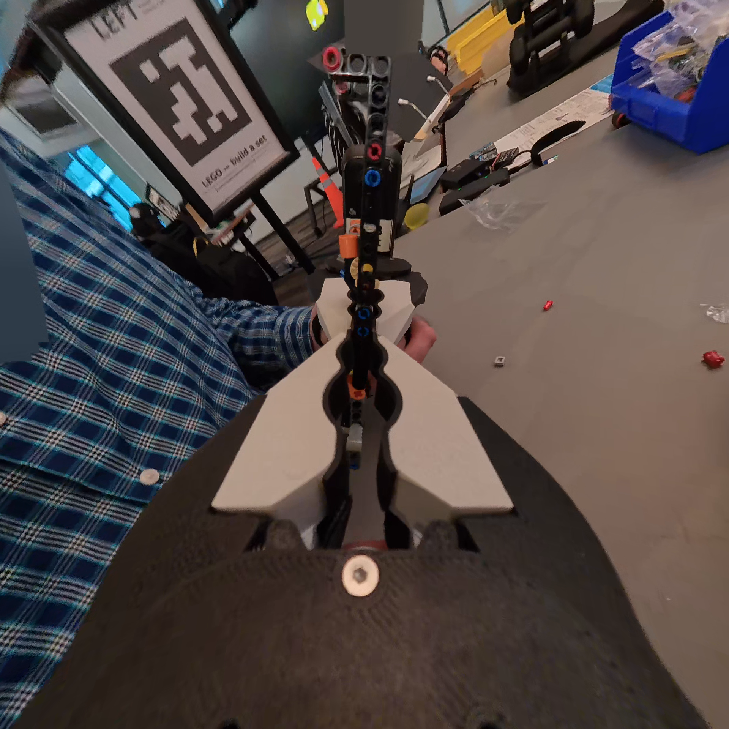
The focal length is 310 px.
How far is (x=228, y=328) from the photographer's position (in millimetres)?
374

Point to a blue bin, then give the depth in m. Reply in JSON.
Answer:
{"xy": [670, 106], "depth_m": 0.334}

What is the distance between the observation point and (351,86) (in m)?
0.109

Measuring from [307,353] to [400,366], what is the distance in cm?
24.4

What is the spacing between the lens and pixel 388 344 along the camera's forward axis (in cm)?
12.1

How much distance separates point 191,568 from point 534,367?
28.9 cm

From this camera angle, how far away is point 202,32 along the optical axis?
0.505m

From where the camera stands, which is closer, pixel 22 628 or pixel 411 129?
pixel 22 628

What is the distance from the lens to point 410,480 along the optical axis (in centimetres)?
6.9

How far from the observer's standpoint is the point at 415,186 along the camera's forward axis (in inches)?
30.74

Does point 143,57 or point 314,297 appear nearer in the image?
point 314,297

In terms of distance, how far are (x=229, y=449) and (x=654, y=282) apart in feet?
1.171

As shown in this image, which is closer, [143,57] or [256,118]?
[143,57]

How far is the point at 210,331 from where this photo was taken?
30.7cm

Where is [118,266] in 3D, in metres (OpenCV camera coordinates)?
(-0.199, -0.079, 0.247)

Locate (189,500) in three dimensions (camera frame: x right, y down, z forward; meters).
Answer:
(-0.037, 0.029, 0.064)

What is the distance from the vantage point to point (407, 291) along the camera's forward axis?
0.212 m

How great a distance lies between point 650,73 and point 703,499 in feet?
1.882
